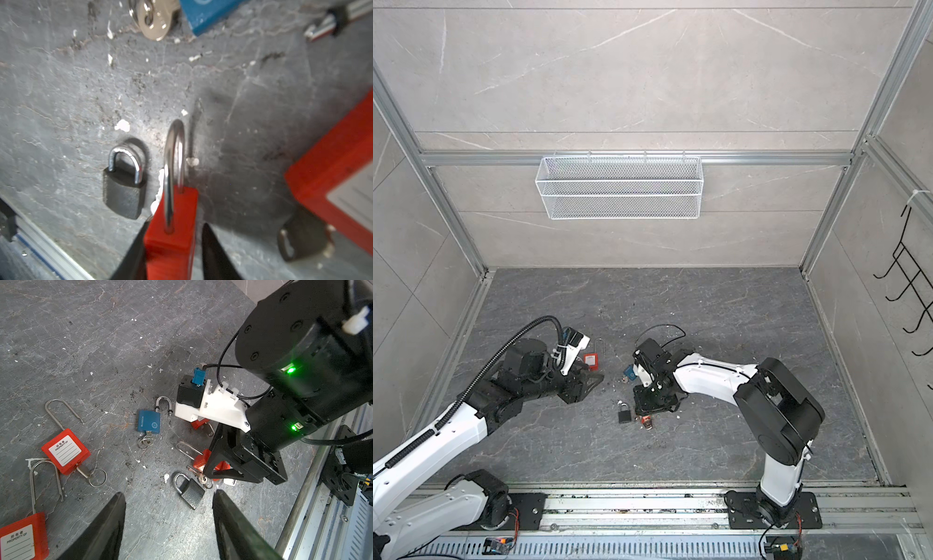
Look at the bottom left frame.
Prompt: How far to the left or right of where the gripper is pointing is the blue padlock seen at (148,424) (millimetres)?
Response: 32 mm left

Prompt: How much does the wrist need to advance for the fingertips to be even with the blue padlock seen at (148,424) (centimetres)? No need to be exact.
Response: approximately 17 cm

